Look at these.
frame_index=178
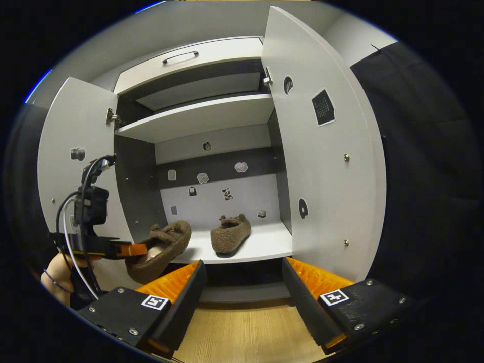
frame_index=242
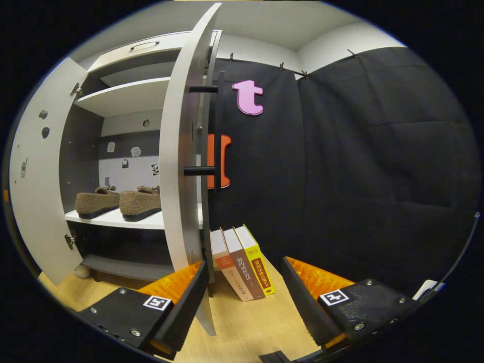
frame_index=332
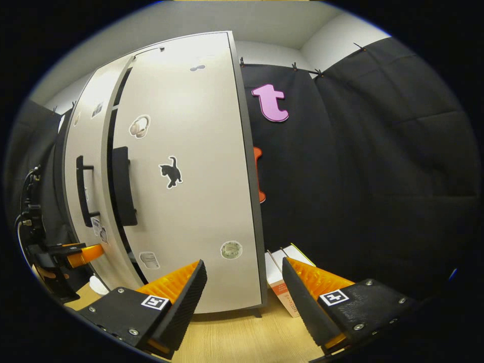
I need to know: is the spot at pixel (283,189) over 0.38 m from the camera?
Yes.
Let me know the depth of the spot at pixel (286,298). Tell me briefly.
About 0.325 m.
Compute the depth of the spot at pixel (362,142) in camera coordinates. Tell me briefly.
About 0.672 m.
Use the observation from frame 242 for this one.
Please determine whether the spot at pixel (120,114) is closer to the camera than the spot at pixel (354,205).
Yes.
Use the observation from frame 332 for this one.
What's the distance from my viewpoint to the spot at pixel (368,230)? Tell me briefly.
Roughly 0.655 m.
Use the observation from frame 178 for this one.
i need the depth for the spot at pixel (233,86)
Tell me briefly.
The spot at pixel (233,86) sits about 0.536 m away.
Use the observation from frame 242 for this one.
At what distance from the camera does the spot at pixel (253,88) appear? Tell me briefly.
It's 0.860 m away.
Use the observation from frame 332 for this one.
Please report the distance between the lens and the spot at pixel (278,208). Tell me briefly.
Depth: 0.788 m.
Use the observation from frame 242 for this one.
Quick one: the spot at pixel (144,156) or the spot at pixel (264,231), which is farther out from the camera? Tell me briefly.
My answer is the spot at pixel (264,231).
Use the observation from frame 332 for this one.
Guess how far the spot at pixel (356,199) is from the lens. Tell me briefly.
0.729 m, roughly.
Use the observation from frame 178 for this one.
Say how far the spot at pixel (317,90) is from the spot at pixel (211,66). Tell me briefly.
Approximately 0.396 m.
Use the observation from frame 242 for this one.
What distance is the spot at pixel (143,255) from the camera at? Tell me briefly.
0.456 m or so.
